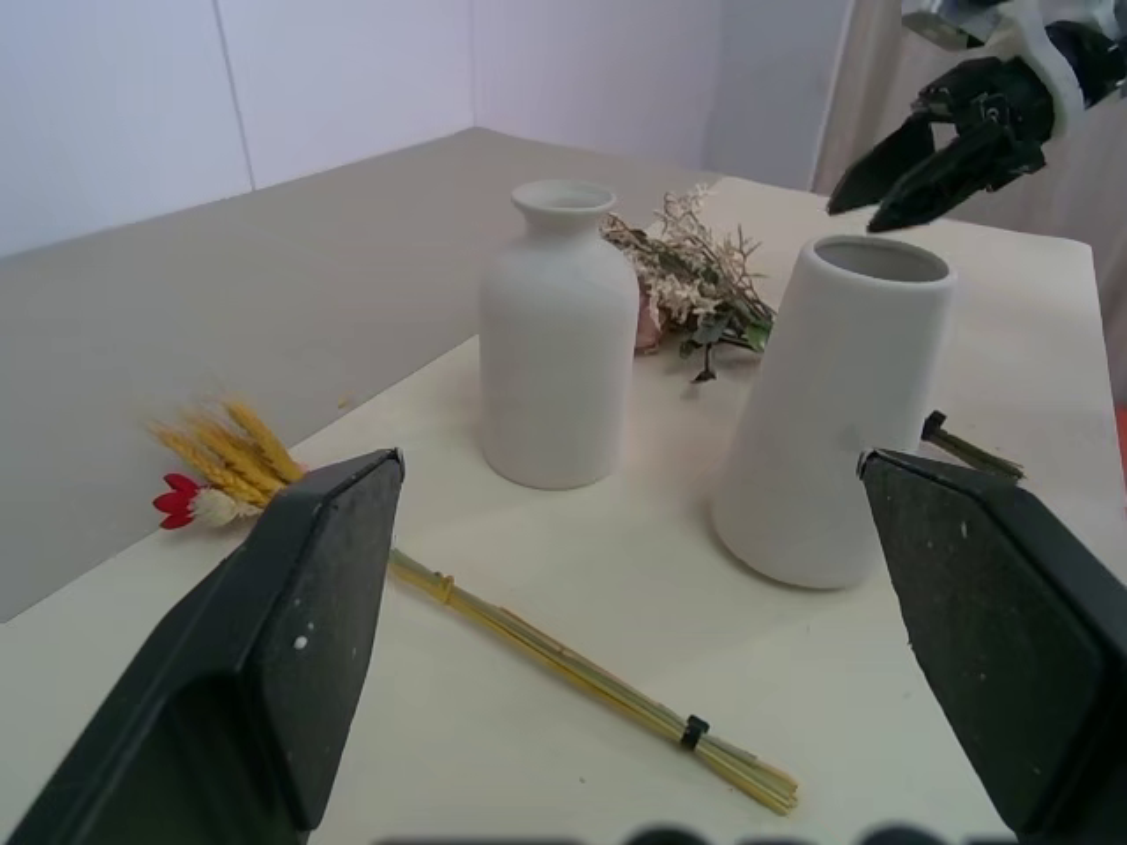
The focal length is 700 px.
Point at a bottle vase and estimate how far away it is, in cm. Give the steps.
Pixel: (559, 333)
Endpoints: (559, 180), (559, 490)
Apparent span = 490 - 180 = 310 px
Physical span ≈ 14.4 cm
Depth = focal length · physical span / apparent span = 700 · 14.4 / 310 = 32.5 cm
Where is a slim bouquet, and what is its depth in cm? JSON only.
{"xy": [442, 590], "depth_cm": 27.7}
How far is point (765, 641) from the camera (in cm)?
27.1
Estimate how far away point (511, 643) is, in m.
0.265
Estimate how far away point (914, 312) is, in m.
0.231
